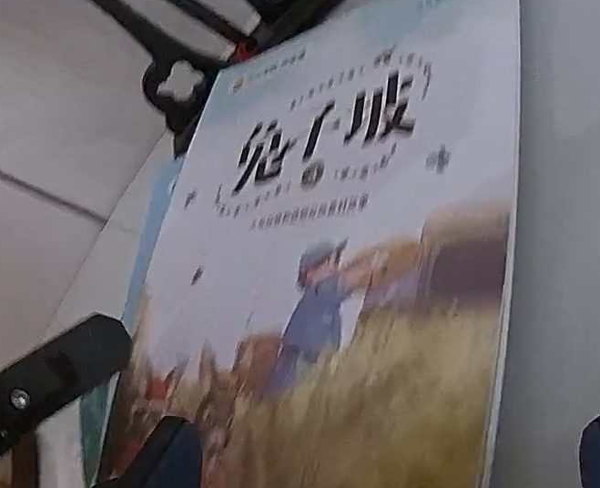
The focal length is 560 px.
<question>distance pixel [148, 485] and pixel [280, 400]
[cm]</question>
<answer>about 8 cm</answer>
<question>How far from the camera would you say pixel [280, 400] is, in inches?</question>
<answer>about 7 in</answer>
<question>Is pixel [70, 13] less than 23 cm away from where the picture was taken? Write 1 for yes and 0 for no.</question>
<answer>0</answer>
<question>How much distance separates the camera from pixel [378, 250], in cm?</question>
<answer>about 16 cm</answer>
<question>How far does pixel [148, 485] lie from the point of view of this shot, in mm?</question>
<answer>about 91 mm</answer>
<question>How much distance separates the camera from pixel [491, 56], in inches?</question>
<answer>about 7 in</answer>
